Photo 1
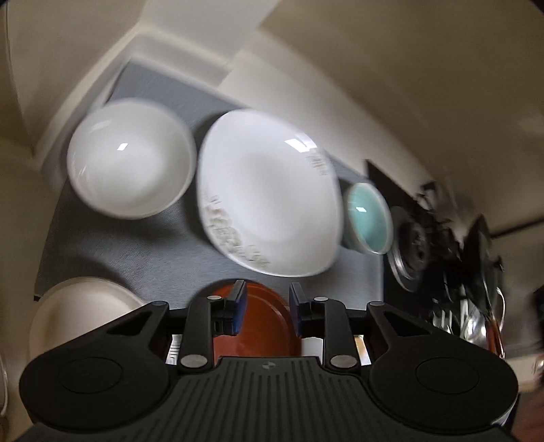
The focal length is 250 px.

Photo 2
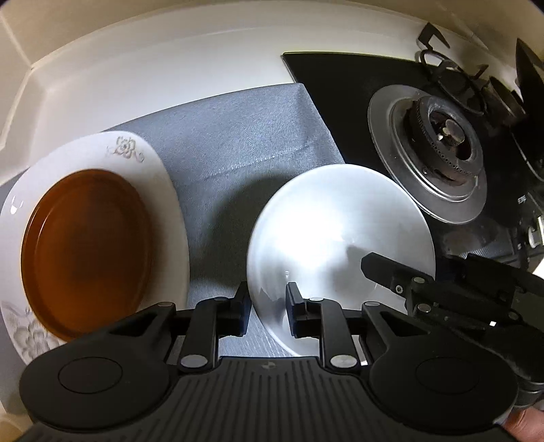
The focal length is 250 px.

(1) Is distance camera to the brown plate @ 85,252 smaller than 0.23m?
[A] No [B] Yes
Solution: [B]
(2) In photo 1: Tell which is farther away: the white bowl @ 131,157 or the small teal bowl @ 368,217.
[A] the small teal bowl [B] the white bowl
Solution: [A]
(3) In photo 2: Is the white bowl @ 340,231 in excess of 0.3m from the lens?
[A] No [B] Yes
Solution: [A]
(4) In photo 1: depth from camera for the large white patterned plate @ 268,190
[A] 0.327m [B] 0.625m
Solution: [A]
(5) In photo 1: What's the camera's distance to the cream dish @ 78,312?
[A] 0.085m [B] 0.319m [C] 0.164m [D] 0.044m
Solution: [C]
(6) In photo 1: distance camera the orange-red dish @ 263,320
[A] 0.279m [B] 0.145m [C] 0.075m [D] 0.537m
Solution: [A]
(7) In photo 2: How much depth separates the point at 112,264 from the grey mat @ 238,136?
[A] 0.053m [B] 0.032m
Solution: [A]
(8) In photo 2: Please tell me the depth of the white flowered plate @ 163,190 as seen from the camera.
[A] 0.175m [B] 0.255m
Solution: [A]
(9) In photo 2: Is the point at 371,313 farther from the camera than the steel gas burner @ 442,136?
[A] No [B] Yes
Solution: [A]
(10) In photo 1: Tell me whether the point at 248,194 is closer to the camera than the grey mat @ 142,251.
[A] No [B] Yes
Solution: [A]
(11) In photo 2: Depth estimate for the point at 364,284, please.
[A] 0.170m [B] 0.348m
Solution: [A]
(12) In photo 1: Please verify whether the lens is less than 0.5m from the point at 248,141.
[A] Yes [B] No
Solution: [A]
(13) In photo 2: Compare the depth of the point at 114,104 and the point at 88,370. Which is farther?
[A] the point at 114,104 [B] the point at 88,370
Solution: [A]
